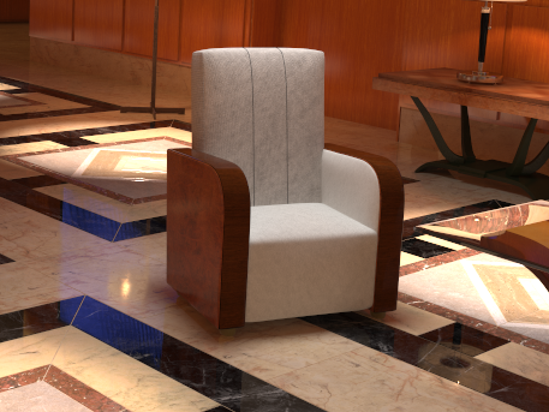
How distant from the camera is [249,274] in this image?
12.4 ft

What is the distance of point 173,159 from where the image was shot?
4.05 m

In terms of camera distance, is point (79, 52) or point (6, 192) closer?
point (6, 192)

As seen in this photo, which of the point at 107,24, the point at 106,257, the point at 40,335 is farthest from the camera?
the point at 107,24

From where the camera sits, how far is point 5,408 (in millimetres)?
3155

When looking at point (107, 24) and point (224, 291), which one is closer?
point (224, 291)

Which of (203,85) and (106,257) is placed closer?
(203,85)

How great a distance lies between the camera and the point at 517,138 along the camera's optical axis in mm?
6936

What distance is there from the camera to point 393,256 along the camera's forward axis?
158 inches

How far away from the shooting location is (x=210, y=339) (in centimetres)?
379

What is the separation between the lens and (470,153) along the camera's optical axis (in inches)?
260

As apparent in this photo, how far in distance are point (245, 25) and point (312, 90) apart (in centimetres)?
441

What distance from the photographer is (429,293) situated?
4.43 metres

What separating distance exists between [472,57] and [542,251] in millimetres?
3868

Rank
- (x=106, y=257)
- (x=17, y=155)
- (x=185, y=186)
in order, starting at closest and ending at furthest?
(x=185, y=186)
(x=106, y=257)
(x=17, y=155)

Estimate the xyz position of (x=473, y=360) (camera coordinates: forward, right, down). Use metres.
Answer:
(3.77, 0.68, 0.52)

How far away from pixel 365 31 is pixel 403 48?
27.4 inches

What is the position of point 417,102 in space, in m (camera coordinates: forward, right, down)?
(6.45, 0.86, -0.63)

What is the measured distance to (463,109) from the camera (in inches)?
265

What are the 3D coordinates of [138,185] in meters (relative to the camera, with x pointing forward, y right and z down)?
(5.89, -0.75, -0.11)

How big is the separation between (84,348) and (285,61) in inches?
53.4

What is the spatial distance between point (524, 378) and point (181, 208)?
1.34 metres

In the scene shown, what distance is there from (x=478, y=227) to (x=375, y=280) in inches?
22.4
